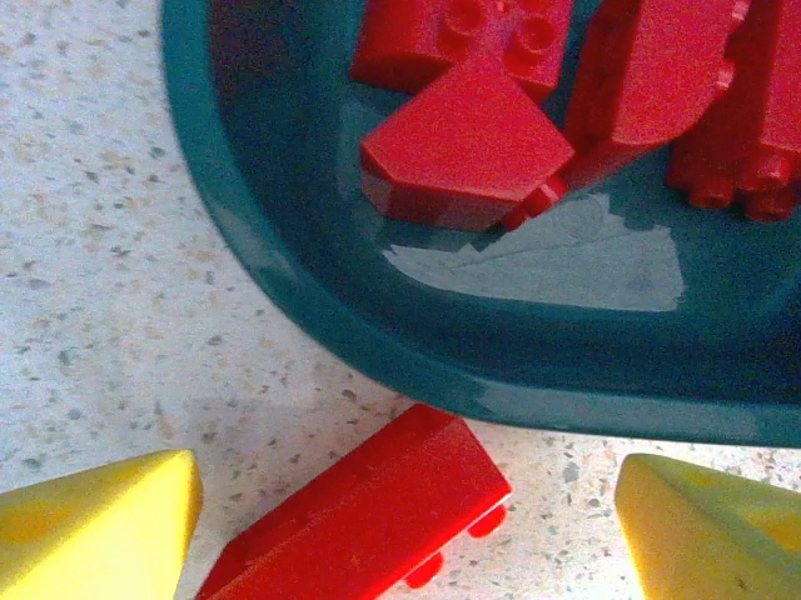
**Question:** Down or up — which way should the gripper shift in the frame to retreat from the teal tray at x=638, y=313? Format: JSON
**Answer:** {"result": "down"}

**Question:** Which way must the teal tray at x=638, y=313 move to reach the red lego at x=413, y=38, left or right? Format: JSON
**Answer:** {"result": "left"}

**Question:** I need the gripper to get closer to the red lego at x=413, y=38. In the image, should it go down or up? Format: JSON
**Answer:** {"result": "up"}

